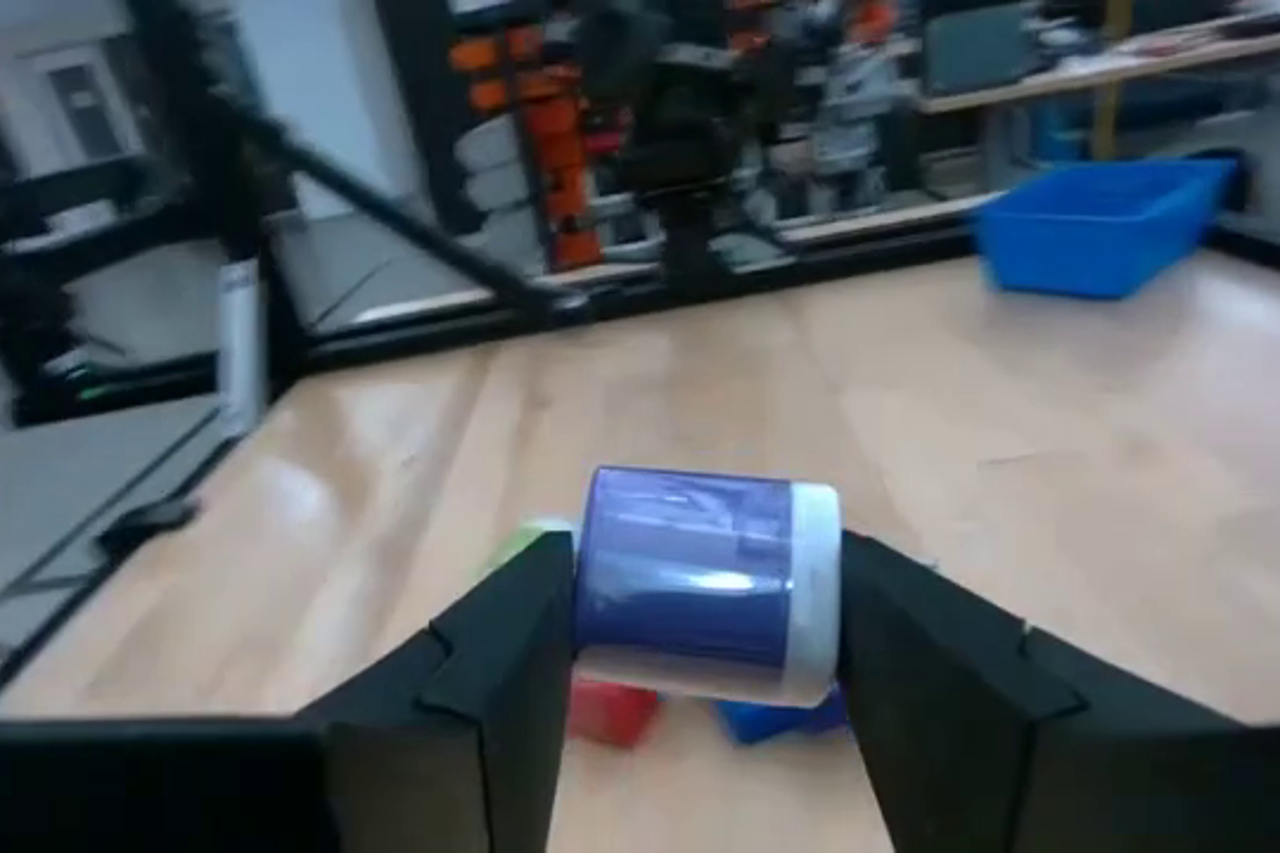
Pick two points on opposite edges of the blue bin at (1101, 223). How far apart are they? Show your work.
Actual span ≈ 15.6 cm
Edge pixels: (977, 237), (1204, 225)
Span in pixels = √((1204 − 977)² + (237 − 225)²) = 227 px
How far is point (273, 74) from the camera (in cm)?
427.1
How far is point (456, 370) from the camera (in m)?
0.620
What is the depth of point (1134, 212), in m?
0.573
